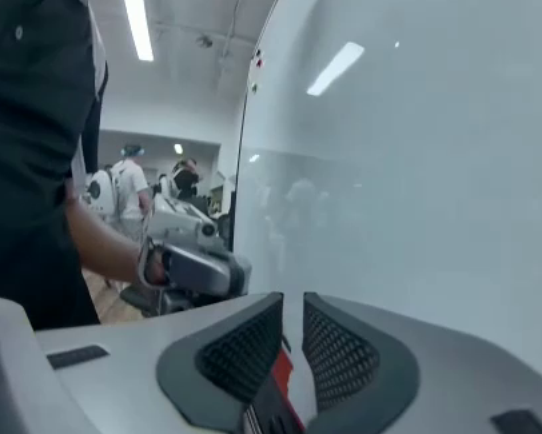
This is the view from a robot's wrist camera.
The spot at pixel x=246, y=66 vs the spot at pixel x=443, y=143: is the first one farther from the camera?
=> Yes.
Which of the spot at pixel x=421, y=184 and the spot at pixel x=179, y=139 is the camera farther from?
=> The spot at pixel x=179, y=139, by depth.
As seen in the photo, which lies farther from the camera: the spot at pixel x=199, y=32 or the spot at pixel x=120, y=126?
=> The spot at pixel x=120, y=126 is deeper.
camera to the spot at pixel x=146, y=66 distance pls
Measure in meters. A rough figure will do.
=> Looks like 2.2 m.
